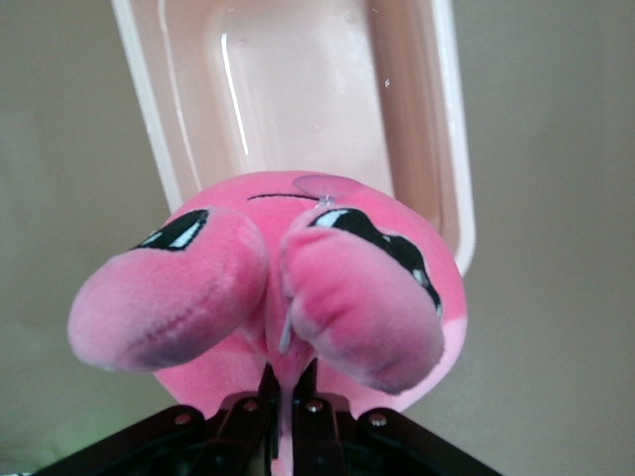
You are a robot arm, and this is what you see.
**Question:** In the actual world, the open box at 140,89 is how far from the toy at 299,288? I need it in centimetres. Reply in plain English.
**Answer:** They're about 25.2 centimeters apart.

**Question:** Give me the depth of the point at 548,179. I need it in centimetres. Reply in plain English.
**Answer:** 42.4 centimeters, roughly.

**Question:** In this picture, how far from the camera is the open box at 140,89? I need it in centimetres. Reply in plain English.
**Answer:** The camera is 28.8 centimeters from the open box at 140,89.

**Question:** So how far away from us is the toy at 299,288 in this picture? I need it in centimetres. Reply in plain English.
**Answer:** The toy at 299,288 sits about 11.4 centimeters away.

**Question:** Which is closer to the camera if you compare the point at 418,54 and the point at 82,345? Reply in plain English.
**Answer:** The point at 82,345 is nearer.

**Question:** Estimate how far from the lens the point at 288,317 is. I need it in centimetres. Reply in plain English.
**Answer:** That's 12.7 centimeters.

